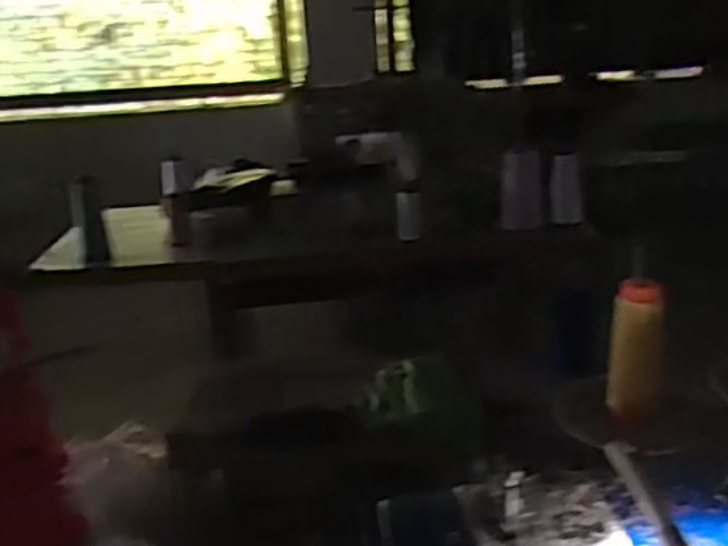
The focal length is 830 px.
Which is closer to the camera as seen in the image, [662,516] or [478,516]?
[662,516]

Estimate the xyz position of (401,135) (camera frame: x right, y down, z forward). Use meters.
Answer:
(0.084, -0.309, 1.863)

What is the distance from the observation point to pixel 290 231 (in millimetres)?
1906

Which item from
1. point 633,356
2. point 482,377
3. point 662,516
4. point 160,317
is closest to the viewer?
point 662,516

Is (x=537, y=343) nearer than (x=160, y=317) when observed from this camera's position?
Yes

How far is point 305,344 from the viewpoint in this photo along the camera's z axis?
2.012 metres

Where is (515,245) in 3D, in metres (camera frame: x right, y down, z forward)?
(0.334, -0.060, 1.837)

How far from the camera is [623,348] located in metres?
0.655

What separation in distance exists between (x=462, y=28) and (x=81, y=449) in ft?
4.286

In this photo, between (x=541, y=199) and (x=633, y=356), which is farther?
(x=541, y=199)

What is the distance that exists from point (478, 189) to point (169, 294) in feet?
2.833

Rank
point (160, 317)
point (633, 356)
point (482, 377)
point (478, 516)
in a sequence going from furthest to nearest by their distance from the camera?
1. point (160, 317)
2. point (482, 377)
3. point (633, 356)
4. point (478, 516)

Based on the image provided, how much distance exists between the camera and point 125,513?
1.957 metres

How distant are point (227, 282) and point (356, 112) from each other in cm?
57.7

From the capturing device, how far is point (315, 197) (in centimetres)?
190.2

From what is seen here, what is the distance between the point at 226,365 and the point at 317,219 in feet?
1.656

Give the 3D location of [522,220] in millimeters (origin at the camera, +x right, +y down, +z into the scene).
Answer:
(350, -115, 1825)

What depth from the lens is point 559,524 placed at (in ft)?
1.198

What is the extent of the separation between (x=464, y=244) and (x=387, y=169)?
244 millimetres

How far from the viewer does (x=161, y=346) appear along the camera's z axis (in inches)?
87.03

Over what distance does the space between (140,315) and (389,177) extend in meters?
0.795

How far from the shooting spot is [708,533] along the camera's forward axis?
35.9 centimetres

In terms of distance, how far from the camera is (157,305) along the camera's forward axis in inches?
86.51
